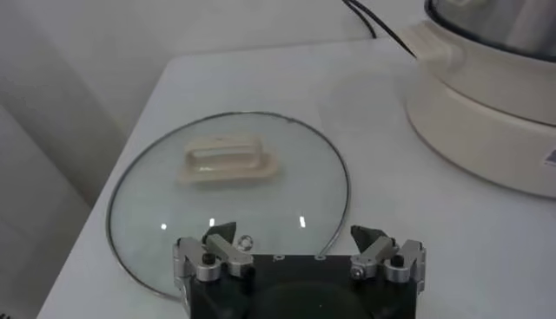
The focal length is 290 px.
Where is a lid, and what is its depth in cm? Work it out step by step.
Pixel: (248, 168)
Opposite edges: (107, 233), (343, 162)
Size in pixels = √((343 − 107)² + (233 − 162)²) = 246 px
Real size ≈ 28.3 cm
Depth = focal length × real size / size in pixels = 290 × 28.3 / 246 = 33.4 cm
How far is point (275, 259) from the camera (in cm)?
16.2
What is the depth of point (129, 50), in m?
0.61
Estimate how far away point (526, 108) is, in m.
0.26
